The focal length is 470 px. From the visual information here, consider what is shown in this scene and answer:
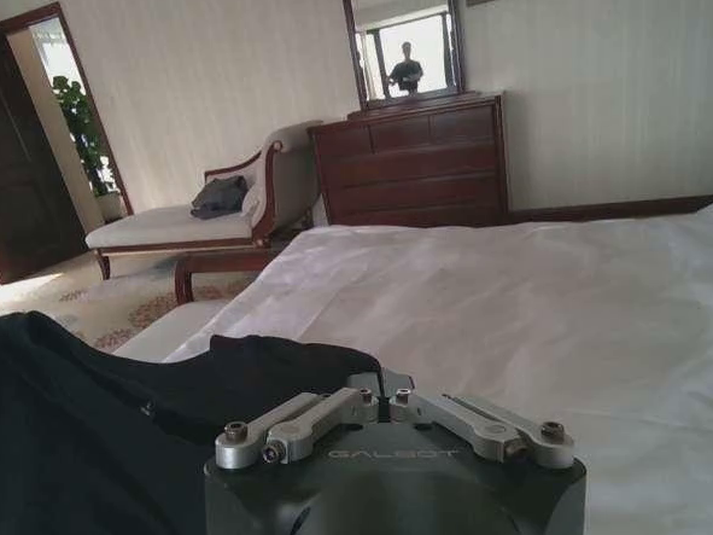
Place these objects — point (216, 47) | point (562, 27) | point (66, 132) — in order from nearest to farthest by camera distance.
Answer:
point (562, 27)
point (216, 47)
point (66, 132)

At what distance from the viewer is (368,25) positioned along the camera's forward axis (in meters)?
3.04

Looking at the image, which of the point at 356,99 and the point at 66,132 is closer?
the point at 356,99

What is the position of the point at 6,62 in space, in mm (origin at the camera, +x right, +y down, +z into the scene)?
(-3112, -1827, 4171)

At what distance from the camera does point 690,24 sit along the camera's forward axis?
2.56 m

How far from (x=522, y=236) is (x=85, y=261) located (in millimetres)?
4362

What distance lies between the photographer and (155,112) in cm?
385.1

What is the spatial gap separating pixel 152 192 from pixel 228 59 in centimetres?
141.2

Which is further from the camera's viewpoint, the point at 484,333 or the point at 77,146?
the point at 77,146

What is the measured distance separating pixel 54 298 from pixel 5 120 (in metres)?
1.86

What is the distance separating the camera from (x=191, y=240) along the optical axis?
3.29m

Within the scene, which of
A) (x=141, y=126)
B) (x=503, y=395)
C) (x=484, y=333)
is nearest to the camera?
(x=503, y=395)

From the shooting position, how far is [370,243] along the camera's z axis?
1.36m

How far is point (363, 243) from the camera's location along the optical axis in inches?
53.66

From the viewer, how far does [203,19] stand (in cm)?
341.8

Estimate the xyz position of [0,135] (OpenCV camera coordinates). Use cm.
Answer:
(-310.5, -114.9, 407.8)

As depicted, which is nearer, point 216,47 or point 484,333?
point 484,333

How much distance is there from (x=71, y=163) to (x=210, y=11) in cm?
240.9

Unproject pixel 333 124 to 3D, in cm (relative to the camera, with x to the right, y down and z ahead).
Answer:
(-14.1, -87.3, 290.1)

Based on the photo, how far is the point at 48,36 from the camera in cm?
405.7

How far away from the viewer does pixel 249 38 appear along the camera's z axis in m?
3.36

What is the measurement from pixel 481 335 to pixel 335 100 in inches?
112.90

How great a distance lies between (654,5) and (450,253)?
2418 millimetres
